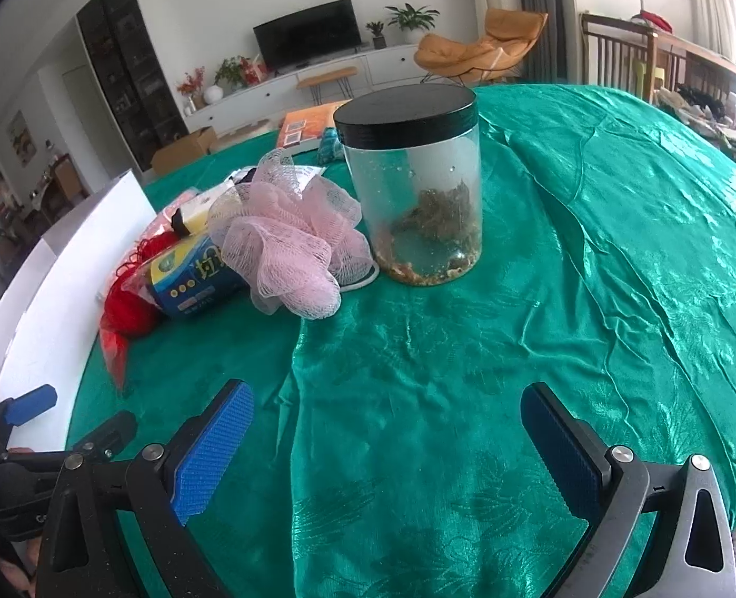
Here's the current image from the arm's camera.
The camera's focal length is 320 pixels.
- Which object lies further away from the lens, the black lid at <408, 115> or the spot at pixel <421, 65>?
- the spot at pixel <421, 65>
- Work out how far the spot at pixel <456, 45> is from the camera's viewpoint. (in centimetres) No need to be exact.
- 156 centimetres
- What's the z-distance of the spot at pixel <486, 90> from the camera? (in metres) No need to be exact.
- 0.49 metres
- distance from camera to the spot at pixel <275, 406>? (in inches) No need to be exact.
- 7 inches
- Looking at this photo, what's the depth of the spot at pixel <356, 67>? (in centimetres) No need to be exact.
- 219 centimetres
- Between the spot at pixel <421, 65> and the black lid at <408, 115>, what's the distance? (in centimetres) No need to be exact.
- 204 centimetres
